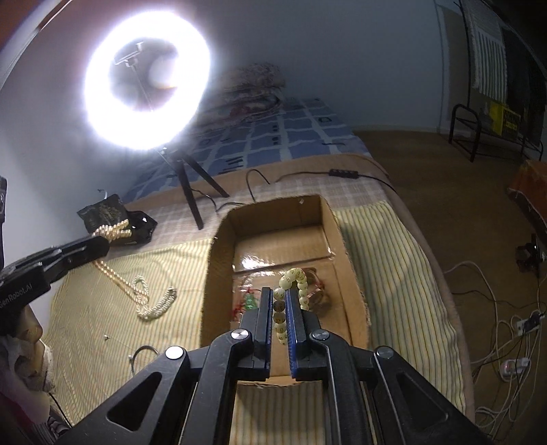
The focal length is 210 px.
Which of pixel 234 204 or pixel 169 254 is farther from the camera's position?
pixel 234 204

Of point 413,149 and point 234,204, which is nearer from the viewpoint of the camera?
point 234,204

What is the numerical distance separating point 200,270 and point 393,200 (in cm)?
40.5

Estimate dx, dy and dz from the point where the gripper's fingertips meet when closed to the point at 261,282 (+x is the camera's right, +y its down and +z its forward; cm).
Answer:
(-2.2, 3.0, 17.7)

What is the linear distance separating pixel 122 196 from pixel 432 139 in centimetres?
213.6

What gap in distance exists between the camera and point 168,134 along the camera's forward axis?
33.7 cm

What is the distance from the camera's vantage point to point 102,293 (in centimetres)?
36.0

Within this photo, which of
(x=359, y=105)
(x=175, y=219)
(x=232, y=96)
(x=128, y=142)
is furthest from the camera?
(x=359, y=105)

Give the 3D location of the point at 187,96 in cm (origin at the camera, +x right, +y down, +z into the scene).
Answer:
(-15.2, -24.5, 28.2)

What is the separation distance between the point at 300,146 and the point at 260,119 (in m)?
0.509

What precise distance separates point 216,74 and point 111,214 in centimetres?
91.4

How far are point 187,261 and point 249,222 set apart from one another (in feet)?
0.462

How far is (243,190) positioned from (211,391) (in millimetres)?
480

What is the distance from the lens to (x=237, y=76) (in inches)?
31.87

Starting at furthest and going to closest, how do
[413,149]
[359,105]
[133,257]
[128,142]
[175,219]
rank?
[359,105] > [413,149] > [175,219] > [133,257] > [128,142]

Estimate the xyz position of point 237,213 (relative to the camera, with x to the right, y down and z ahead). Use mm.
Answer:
(-63, -40, 348)

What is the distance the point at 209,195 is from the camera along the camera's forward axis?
1.720 ft

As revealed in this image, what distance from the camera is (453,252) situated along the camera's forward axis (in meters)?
0.603

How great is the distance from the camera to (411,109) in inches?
49.12

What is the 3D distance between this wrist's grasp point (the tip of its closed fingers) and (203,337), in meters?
0.134

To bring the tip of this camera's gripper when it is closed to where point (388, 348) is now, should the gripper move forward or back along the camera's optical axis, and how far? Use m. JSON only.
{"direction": "back", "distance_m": 0.063}

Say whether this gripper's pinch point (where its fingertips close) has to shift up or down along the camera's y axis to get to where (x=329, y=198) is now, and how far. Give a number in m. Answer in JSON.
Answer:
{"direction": "up", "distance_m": 0.117}

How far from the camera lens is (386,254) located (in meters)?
0.292

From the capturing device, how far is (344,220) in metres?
0.357

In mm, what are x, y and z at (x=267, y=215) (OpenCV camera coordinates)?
(-13, -37, 354)

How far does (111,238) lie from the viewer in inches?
5.31

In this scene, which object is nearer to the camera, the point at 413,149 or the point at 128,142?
the point at 128,142
